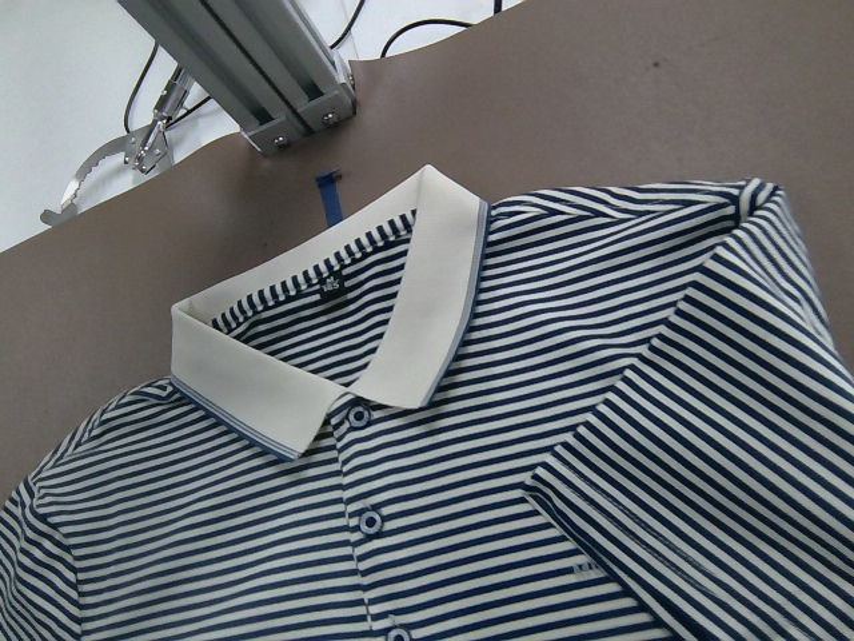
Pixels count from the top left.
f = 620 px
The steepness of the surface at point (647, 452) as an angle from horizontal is 23°.
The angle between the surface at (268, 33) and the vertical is 1°.
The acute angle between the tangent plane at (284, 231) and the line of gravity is 90°.
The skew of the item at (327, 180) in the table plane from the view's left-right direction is 77°.
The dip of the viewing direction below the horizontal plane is 64°.
